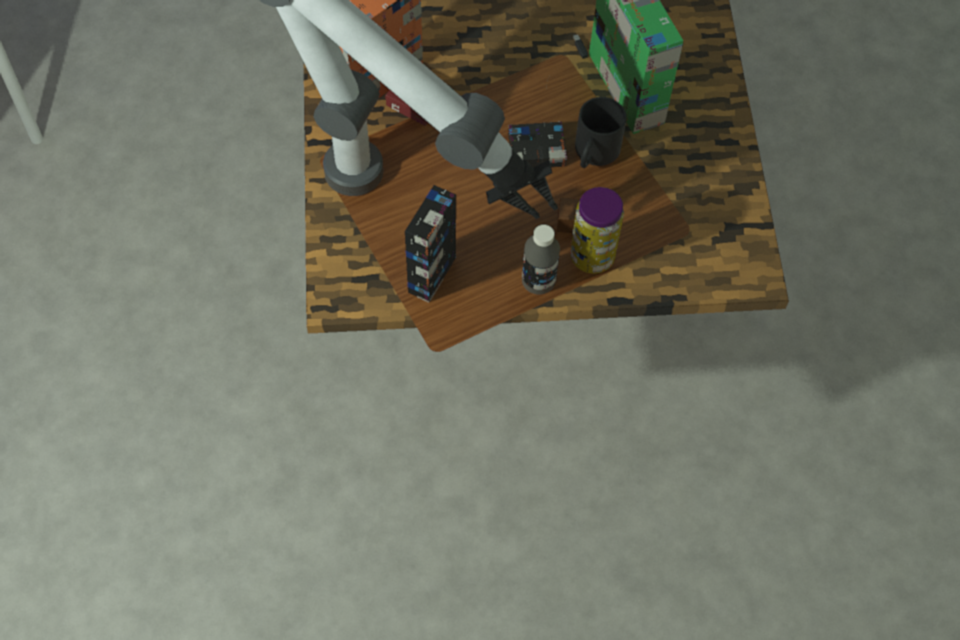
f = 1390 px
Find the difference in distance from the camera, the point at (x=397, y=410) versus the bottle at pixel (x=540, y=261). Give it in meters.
0.90
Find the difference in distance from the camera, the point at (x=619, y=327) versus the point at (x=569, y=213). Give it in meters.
0.90
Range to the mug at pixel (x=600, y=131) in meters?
2.35
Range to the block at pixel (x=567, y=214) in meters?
2.23
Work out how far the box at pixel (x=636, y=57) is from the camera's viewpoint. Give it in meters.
2.22
